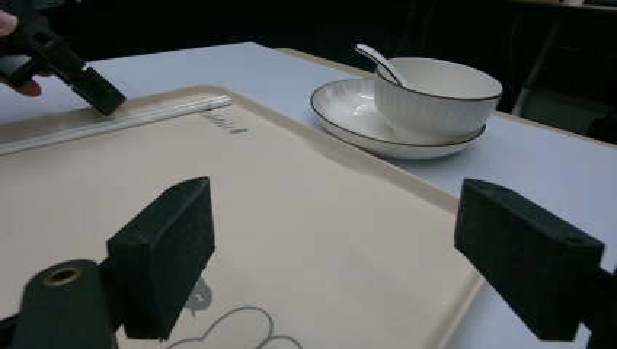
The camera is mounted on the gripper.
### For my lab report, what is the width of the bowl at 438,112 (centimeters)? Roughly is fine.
11 centimeters

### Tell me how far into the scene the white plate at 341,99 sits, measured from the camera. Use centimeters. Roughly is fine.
39 centimeters

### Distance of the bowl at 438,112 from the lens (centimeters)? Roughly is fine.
27 centimeters

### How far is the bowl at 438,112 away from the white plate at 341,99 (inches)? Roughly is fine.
6 inches

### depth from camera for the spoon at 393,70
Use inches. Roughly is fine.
13 inches

